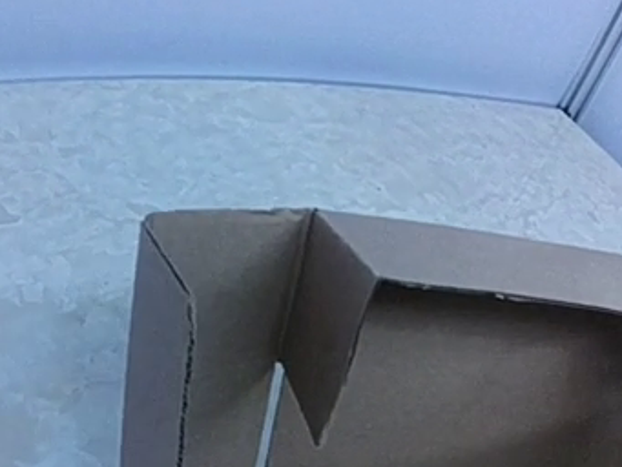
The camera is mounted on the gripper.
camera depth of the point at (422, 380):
24.8 centimetres
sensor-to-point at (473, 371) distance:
25.3 centimetres
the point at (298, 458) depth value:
24.6 centimetres
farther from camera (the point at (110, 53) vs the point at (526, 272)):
the point at (110, 53)
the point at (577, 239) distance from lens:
62.0 centimetres
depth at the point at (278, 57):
70.1 centimetres
